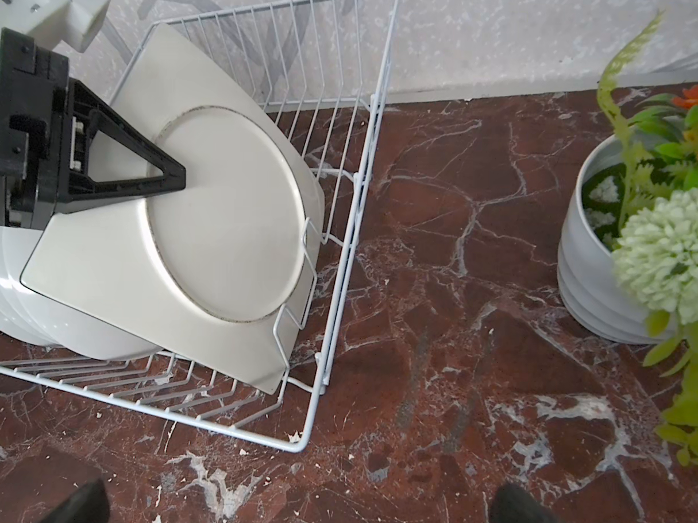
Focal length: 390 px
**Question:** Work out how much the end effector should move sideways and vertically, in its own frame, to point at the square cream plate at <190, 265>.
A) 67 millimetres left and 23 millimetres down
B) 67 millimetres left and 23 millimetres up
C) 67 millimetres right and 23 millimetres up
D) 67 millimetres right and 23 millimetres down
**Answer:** A) 67 millimetres left and 23 millimetres down

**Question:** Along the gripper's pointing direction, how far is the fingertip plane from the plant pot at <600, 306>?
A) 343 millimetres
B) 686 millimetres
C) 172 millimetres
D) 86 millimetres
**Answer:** C) 172 millimetres

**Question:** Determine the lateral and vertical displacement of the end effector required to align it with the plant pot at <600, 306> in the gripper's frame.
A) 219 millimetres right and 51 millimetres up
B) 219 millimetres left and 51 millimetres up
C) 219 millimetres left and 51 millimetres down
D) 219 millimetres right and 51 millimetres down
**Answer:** D) 219 millimetres right and 51 millimetres down

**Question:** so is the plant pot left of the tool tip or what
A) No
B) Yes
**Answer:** A) No

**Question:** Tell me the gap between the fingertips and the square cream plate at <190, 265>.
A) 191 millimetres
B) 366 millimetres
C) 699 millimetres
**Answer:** A) 191 millimetres

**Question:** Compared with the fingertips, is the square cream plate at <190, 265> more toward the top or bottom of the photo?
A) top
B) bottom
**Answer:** A) top

